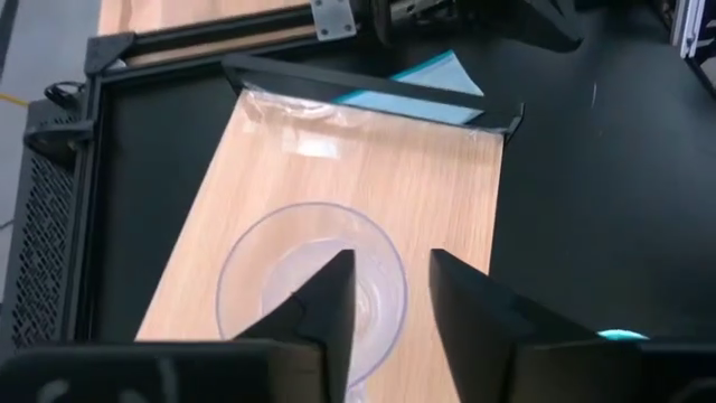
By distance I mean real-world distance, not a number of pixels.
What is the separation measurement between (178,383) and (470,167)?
9.25 inches

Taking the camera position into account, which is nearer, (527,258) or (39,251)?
(527,258)

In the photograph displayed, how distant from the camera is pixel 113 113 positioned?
1.485ft

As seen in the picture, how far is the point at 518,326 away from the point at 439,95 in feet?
0.637

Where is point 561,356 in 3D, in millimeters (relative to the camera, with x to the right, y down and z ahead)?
(26, 20, 47)

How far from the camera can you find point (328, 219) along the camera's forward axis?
242 millimetres

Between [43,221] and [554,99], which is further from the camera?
[43,221]

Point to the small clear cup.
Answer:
[280, 269]

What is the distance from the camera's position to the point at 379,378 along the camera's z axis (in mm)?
206

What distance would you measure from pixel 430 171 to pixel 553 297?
0.206m

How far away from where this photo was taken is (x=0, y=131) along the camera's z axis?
58.20 inches

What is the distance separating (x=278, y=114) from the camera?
10.66 inches

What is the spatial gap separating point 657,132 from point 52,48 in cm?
220.0

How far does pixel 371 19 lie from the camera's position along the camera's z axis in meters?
0.470

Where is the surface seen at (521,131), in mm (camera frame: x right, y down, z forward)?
(187, -86, 418)

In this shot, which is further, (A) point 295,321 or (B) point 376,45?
(B) point 376,45

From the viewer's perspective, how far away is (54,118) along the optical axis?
781 millimetres

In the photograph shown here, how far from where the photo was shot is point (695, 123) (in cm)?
40.9
